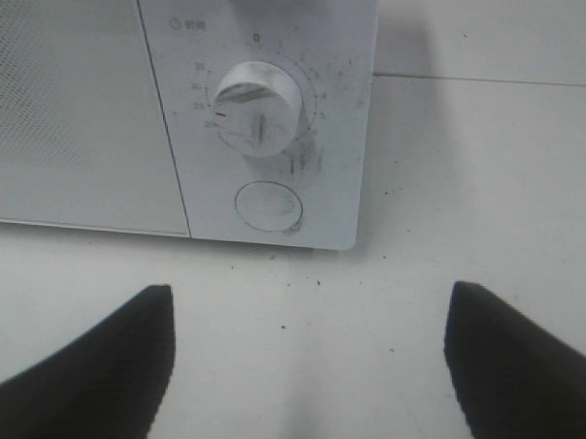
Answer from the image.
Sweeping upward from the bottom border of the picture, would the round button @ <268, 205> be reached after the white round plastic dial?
no
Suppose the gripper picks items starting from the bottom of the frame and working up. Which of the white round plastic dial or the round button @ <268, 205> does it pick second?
the white round plastic dial
